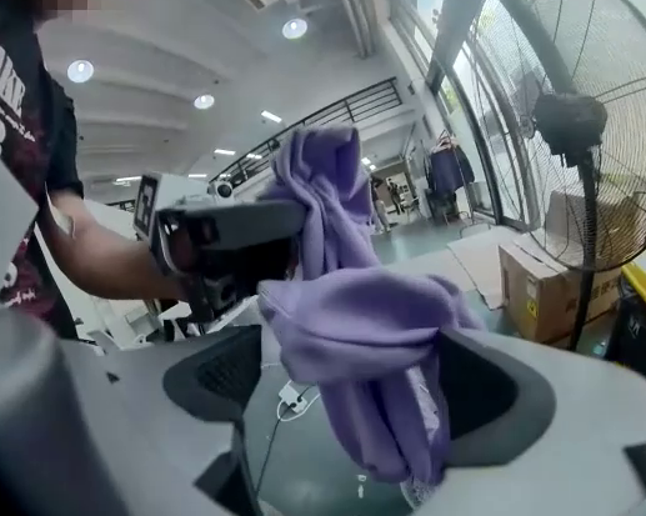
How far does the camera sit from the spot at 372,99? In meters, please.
3.51 m
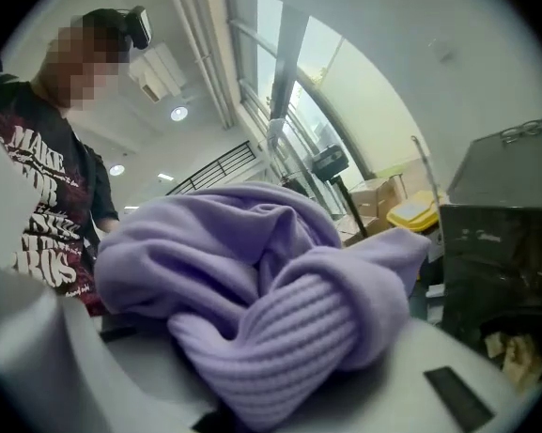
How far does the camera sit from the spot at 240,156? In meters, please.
4.97 m
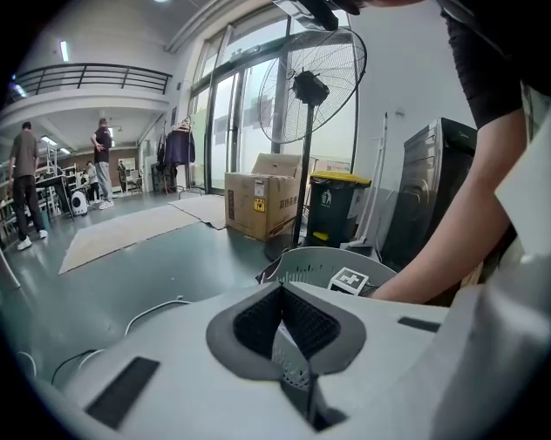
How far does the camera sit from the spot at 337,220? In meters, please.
0.88 m
